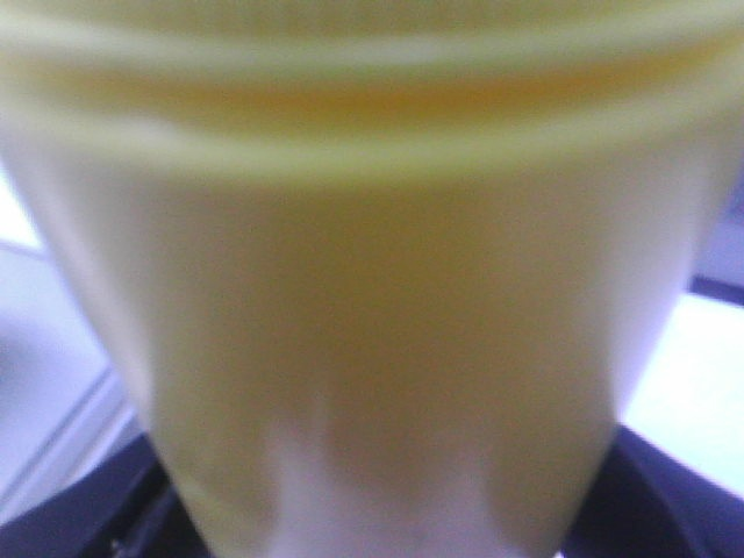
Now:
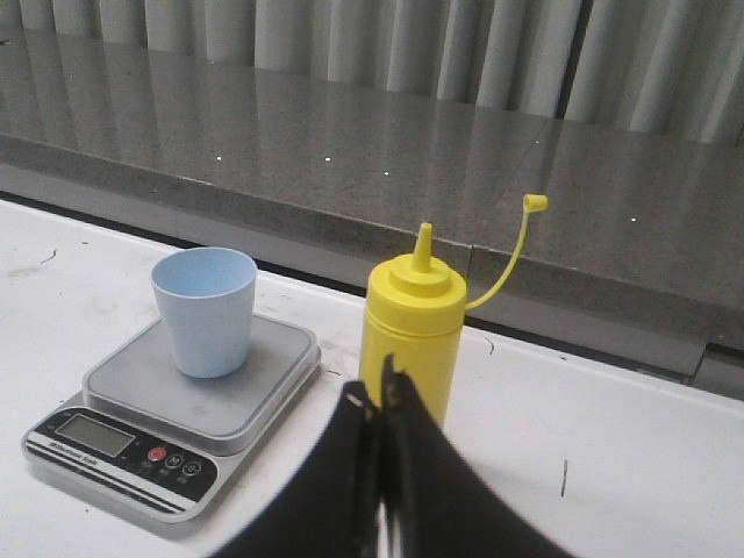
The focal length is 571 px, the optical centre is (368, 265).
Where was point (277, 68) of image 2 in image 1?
out of view
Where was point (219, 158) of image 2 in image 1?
out of view
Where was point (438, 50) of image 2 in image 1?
out of view
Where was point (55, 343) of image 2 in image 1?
out of view
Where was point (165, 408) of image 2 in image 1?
out of view
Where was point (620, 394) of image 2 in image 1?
out of view
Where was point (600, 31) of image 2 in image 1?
out of view
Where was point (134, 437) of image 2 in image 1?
out of view
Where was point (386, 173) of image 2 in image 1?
out of view
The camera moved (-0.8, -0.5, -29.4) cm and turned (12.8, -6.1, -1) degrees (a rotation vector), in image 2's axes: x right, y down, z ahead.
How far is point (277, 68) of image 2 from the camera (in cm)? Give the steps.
In image 1: out of view, so can't triangulate
Estimated depth ≈ 124.6 cm
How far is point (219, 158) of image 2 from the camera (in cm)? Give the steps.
In image 1: out of view, so can't triangulate
Estimated depth ≈ 72.2 cm
